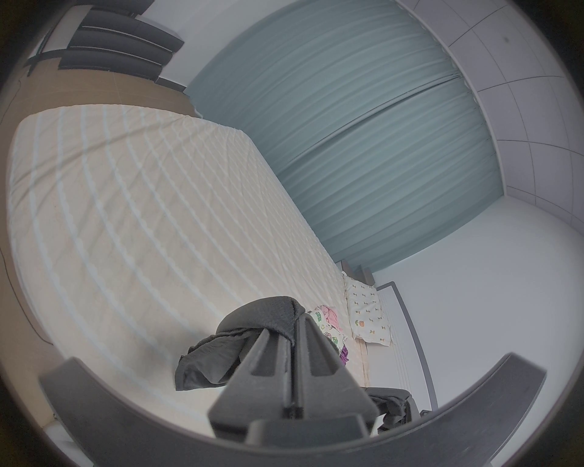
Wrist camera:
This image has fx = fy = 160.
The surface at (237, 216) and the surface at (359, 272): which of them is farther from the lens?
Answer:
the surface at (359, 272)
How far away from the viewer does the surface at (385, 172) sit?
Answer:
1365mm
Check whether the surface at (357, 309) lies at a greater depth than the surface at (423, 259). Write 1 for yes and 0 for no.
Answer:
0
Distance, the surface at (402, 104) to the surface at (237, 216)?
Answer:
1808mm
